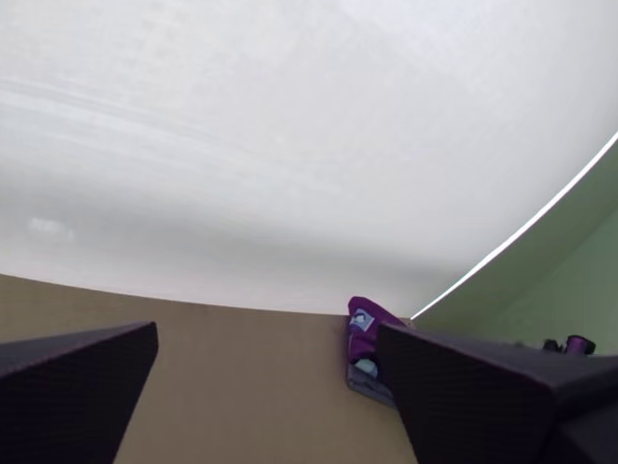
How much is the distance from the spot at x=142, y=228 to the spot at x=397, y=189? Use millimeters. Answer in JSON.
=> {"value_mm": 406}
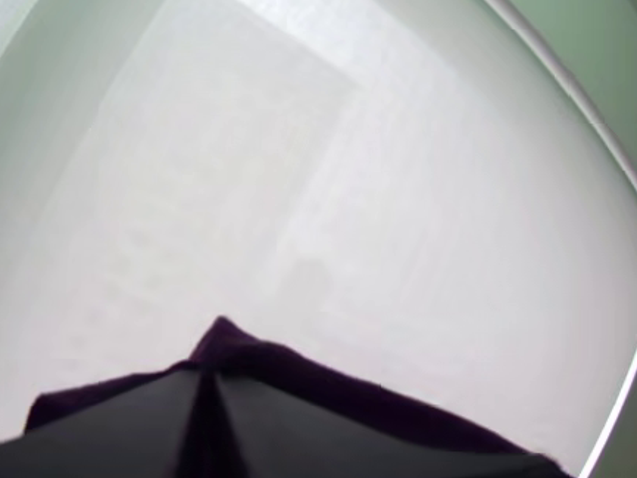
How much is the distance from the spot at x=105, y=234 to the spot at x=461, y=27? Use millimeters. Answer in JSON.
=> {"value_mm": 544}
